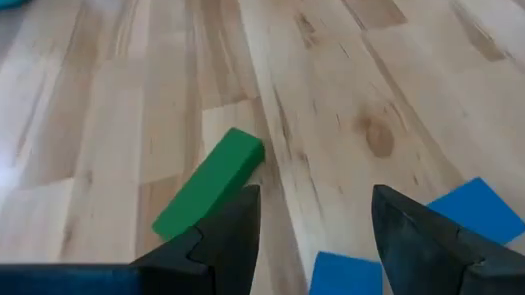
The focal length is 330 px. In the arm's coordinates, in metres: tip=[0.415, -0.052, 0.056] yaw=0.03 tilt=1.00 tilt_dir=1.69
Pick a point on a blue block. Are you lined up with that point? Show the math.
Blue block: at (347, 284)
Spot straight below the gripper: (327, 254)
Offset right in the image ≈ 0.008 m
Offset up in the image ≈ -0.015 m
Image right, in the arm's axes = (cos(yaw), sin(yaw)) = (cos(0.03), sin(0.03)) = (1.000, 0.030)
Image up, in the arm's axes = (-sin(yaw), cos(yaw)) = (-0.030, 1.000)
Move = offset right × image right + offset up × image up = 0.008 × (1.000, 0.030) + (-0.015) × (-0.030, 1.000) = (0.008, -0.015) m
New position = tip + move = (0.415, -0.052) + (0.008, -0.015) = (0.423, -0.067) m
Distance to move = √(0.008² + (-0.015)²) = 0.017 m
Lined up (within 0.02 m)? 0.017 < 0.02, so yes
